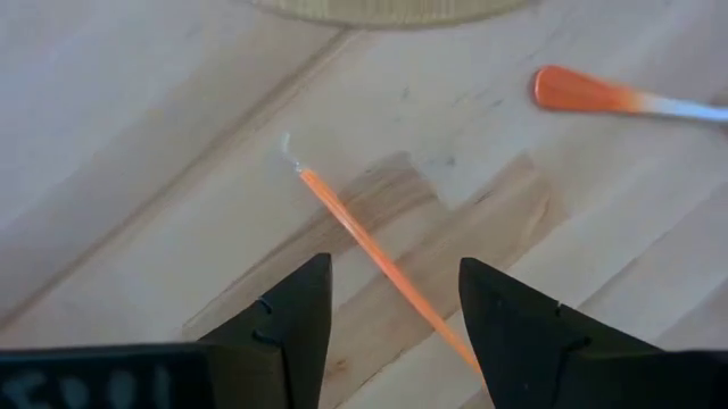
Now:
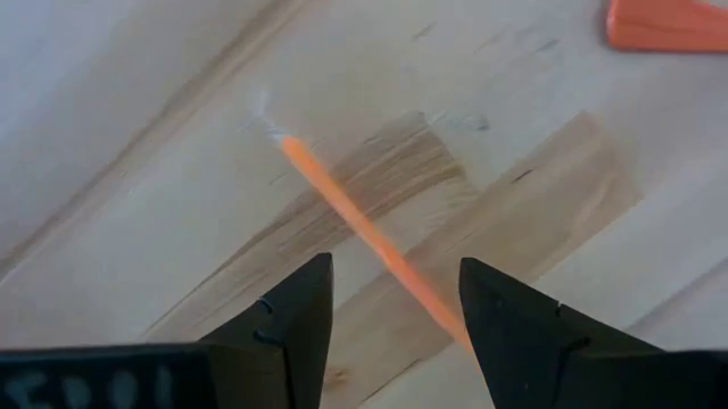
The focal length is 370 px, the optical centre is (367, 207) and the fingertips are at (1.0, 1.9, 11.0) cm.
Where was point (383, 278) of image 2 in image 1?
[378, 280]
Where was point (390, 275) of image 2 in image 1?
[384, 277]
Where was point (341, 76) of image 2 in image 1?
[346, 124]
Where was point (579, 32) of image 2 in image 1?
[516, 96]
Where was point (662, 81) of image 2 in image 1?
[577, 131]
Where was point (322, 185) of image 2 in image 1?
[331, 205]
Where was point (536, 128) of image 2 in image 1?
[490, 163]
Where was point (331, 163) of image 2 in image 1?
[338, 188]
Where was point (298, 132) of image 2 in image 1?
[312, 166]
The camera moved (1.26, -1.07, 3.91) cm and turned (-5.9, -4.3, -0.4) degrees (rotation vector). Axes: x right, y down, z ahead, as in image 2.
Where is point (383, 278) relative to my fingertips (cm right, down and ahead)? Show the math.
Same point in image 1: (378, 280)
Lens distortion: small
Without the rotation = (378, 280) rotated by (5.9, 4.3, 0.4) degrees = (405, 241)
Disparity in y = 241 - 278 = -37 px
Pixels from centre = 241 - 207 = 34 px
Depth = (focal length * move down - pixels from centre * move ahead) / disparity = (370 * (-1.07) - 34 * 3.91) / (-37) = (-395.9 - 132.94) / (-37) = -528.84 / (-37) = 14.3 cm
Right of the camera = (x - centre x) * depth / focal length = (383 - 367) * 14.3 / 370 = 0.6 cm
Down from the camera = (y - centre y) * depth / focal length = (278 - 207) * 14.3 / 370 = 2.7 cm
From the fingertips = (right, down, depth) - fingertips = (0.6, 2.7, 14.3) - (1.0, 1.9, 11.0) = (-0.4, 0.8, 3.3) cm
Would the fingertips close on that exact spot? no
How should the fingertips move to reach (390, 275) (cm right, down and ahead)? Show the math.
Same point in image 1: (384, 277)
Lens distortion: small
Without the rotation = (384, 277) rotated by (5.9, 4.3, 0.4) degrees = (411, 239)
Disparity in y = 239 - 275 = -36 px
Pixels from centre = 239 - 207 = 32 px
Depth = (focal length * move down - pixels from centre * move ahead) / disparity = (370 * (-1.07) - 32 * 3.91) / (-36) = (-395.9 - 125.12) / (-36) = -521.02 / (-36) = 14.5 cm
Right of the camera = (x - centre x) * depth / focal length = (390 - 367) * 14.5 / 370 = 0.9 cm
Down from the camera = (y - centre y) * depth / focal length = (275 - 207) * 14.5 / 370 = 2.7 cm
From the fingertips = (right, down, depth) - fingertips = (0.9, 2.7, 14.5) - (1.0, 1.9, 11.0) = (-0.1, 0.8, 3.5) cm
Would the fingertips close on that exact spot? no
